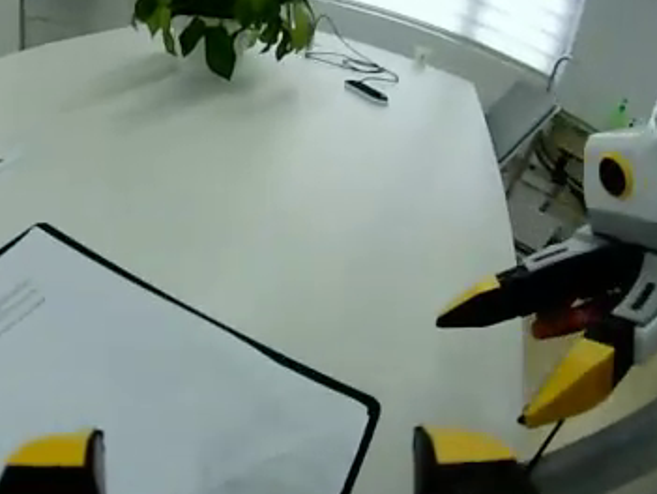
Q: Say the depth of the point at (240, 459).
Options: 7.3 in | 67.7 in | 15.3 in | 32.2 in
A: 7.3 in
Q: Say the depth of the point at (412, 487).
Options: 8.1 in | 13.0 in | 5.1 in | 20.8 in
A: 8.1 in
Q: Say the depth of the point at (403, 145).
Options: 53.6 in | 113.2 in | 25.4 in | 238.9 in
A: 25.4 in
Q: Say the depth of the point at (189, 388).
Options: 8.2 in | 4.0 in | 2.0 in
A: 8.2 in
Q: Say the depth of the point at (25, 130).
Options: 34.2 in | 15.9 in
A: 15.9 in
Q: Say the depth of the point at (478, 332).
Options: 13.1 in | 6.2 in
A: 13.1 in
